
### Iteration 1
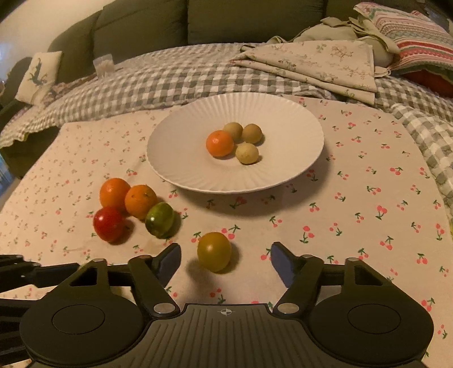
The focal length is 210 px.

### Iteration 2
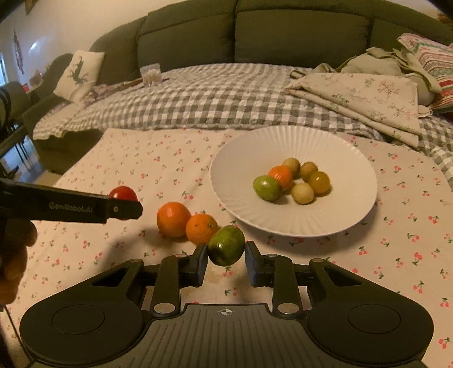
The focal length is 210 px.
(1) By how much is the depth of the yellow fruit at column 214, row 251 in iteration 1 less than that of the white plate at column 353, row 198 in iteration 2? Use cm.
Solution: 5.5 cm.
